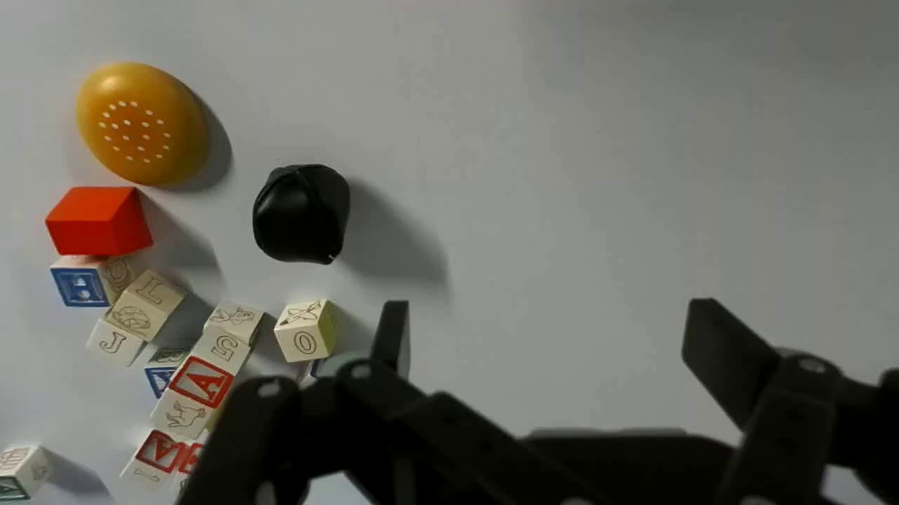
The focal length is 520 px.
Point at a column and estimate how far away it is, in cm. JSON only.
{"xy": [204, 382], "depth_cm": 34.7}
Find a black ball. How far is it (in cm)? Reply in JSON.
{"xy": [300, 214], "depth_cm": 28.3}
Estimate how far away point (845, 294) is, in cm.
36.9
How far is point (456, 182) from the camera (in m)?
0.325
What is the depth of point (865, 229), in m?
0.343
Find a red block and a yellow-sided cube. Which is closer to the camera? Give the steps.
Red block: pixel (97, 221), depth ≈ 29.8 cm
Yellow-sided cube: pixel (305, 330), depth ≈ 34.0 cm
Compare the depths: 29.8 < 34.0
Closer: red block
